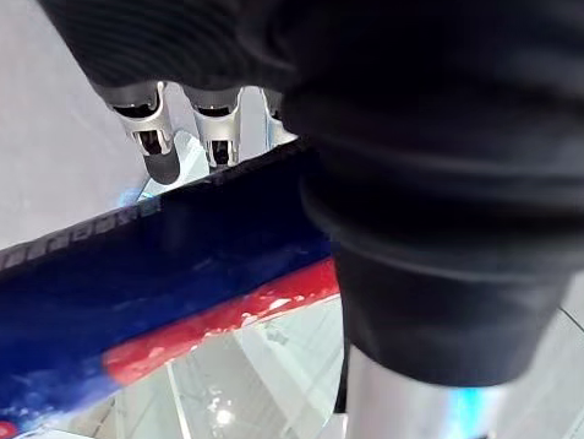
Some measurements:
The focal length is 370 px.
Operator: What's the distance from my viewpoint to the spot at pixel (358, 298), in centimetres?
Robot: 6.8
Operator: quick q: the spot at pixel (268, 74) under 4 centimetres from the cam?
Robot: no
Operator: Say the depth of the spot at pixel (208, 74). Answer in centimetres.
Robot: 8.1
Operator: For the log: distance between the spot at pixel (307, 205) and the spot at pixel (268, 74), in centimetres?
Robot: 2.7
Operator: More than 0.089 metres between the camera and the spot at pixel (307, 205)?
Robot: no
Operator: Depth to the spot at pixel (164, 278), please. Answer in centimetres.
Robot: 8.9
